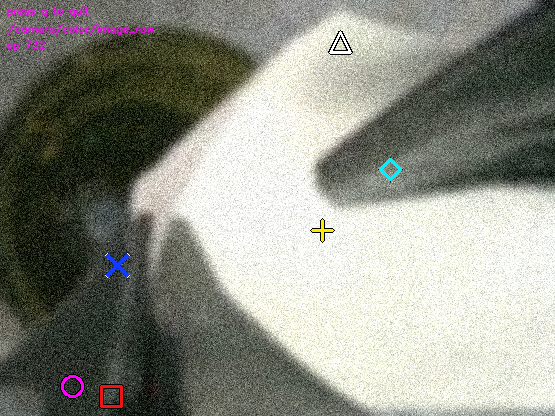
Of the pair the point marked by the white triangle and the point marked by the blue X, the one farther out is the point marked by the white triangle.
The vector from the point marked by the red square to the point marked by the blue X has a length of 4.0cm.
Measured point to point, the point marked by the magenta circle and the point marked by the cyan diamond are 7.3cm apart.
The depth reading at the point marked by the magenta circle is 8.0cm.
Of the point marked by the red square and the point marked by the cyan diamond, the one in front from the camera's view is the point marked by the red square.
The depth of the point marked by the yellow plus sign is 15.7cm.
